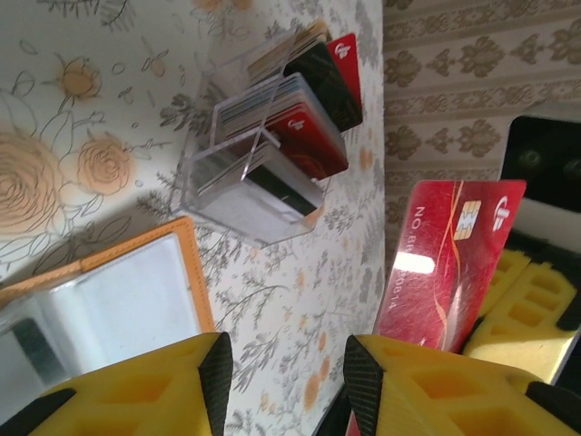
(1) Robot, is the red card at (449, 263) under 0.069 meters from your finger tips? Answer yes or no.
Solution: Yes
